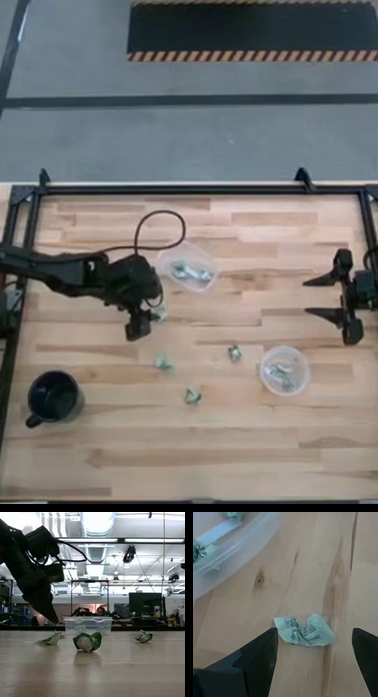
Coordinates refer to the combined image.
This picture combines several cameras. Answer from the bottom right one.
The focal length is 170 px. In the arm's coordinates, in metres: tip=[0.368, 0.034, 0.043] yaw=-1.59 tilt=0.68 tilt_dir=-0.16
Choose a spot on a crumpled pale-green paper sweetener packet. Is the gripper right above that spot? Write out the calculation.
Crumpled pale-green paper sweetener packet: pixel (303, 630)
Where the gripper would land: (307, 642)
Error right in the picture ≈ -0.004 m
Error up in the picture ≈ 0.010 m
Picture right, in the arm's axes = (cos(yaw), sin(yaw)) = (cos(-1.59), sin(-1.59)) = (-0.019, -1.000)
Picture up, in the arm's axes = (-sin(yaw), cos(yaw)) = (1.000, -0.019)
Move = error right · picture right + error up · picture up = -0.004 · (-0.019, -1.000) + 0.010 · (1.000, -0.019) = (0.010, 0.004) m
Goal = tip + move = (0.368, 0.034) + (0.010, 0.004) = (0.378, 0.038) m
Distance to move = √(0.010² + 0.004²) = 0.011 m
Lined up (within 0.02 m)? 0.011 < 0.02, so yes
